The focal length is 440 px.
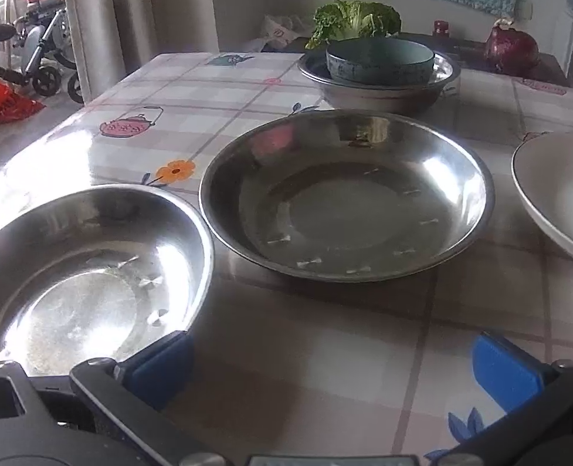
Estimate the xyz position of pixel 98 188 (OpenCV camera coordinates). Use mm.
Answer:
(-135, -32, 292)

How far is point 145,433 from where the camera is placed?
6.5 cm

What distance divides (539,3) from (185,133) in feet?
6.532

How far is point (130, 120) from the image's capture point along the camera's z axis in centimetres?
47.3

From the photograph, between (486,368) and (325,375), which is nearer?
(486,368)

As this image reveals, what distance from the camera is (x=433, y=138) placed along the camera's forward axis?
1.060 ft

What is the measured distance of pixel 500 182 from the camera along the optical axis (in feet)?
1.068

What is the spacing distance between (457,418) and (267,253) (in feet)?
0.511

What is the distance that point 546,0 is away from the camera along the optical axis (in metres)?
1.576

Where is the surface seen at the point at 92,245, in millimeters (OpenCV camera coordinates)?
(-143, 9, 301)

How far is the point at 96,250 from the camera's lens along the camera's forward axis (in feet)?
0.977

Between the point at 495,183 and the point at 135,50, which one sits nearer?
the point at 495,183

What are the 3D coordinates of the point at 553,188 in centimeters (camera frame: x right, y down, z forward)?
(20.9, -3.6, 29.9)

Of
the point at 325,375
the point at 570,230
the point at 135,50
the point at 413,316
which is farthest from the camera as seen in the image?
the point at 135,50

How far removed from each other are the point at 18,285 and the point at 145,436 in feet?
0.883

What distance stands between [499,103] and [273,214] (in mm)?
317

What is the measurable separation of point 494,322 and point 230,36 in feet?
6.198

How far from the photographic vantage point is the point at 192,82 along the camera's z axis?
0.550 metres

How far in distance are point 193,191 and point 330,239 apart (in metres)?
0.126

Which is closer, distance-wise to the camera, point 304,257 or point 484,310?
point 484,310

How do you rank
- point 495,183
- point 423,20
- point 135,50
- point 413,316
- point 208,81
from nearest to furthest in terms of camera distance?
point 413,316
point 495,183
point 208,81
point 135,50
point 423,20

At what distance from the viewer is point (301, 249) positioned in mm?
286

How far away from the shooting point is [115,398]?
0.250 feet
